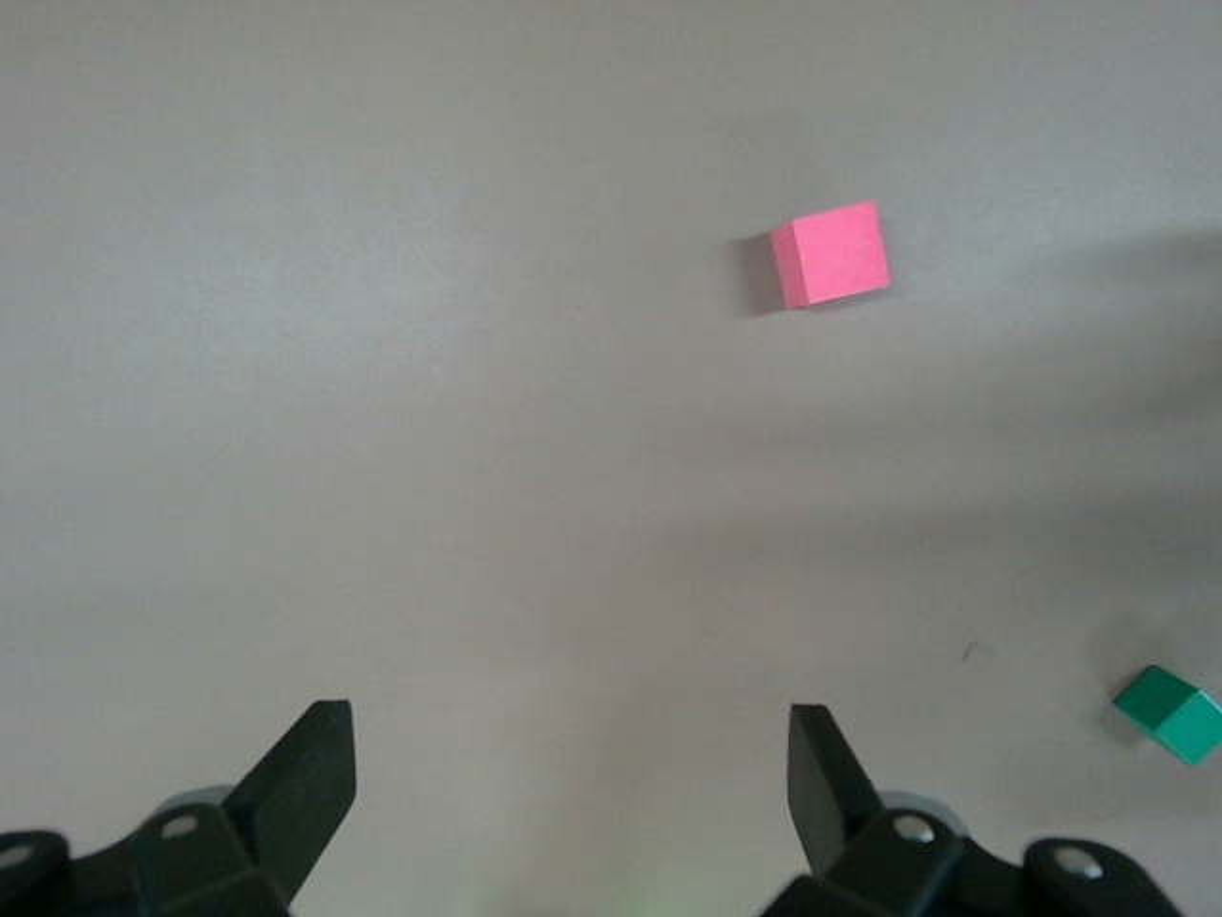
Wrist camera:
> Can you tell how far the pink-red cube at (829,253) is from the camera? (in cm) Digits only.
51.3
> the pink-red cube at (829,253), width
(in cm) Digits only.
7.4
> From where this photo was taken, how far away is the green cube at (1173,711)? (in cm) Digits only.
59.9
